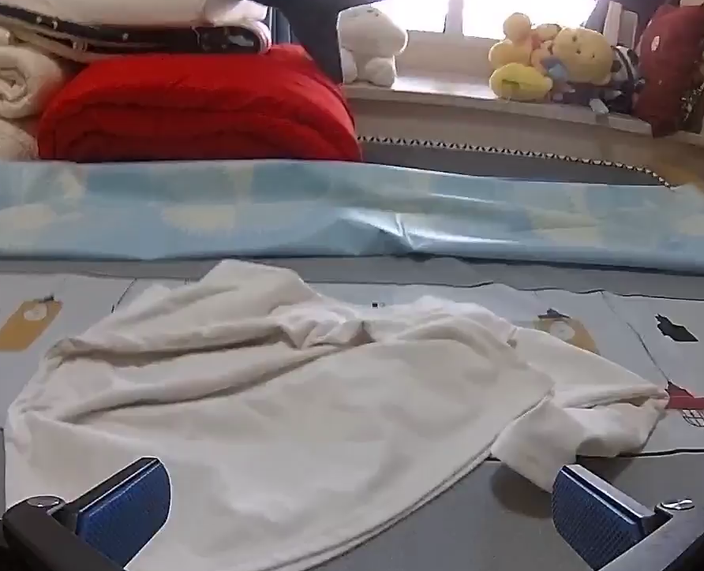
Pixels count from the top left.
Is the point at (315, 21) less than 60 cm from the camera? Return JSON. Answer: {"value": false}
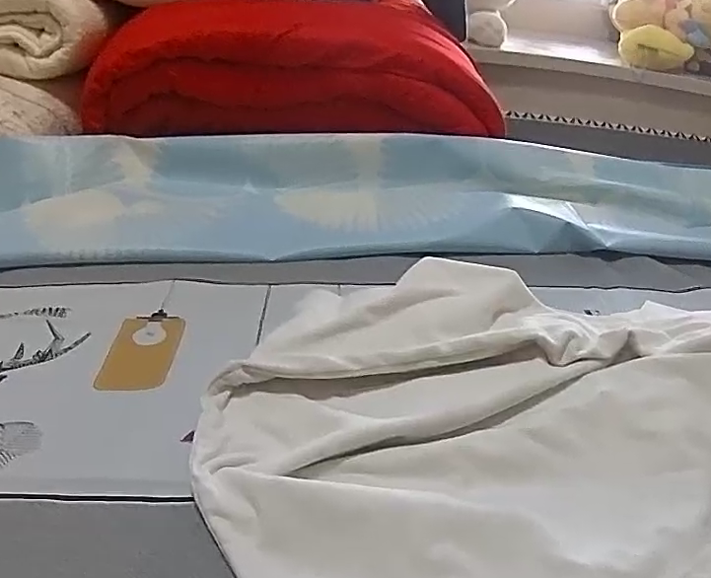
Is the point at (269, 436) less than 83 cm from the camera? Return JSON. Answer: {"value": true}
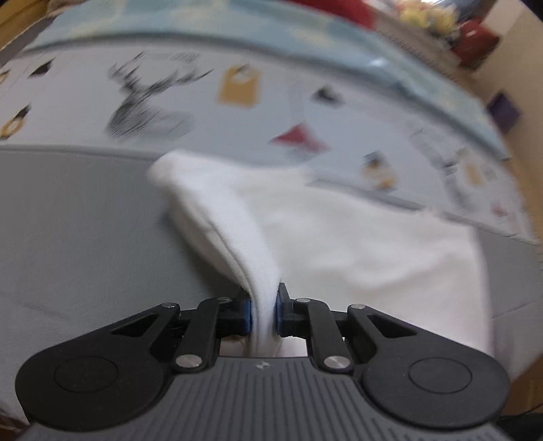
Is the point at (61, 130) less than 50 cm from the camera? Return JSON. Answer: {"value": true}
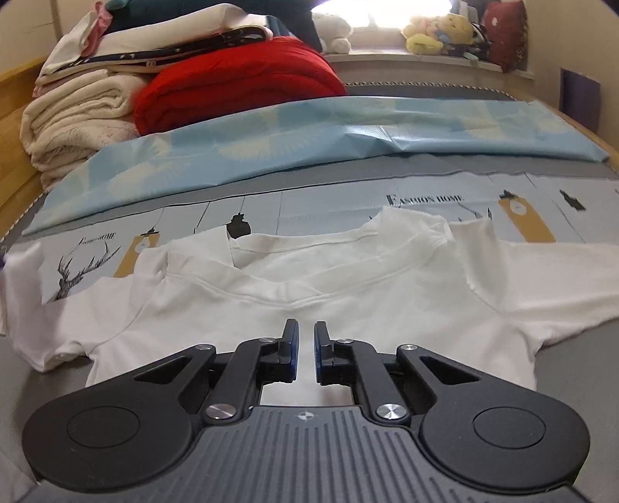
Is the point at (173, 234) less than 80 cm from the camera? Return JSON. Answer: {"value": true}
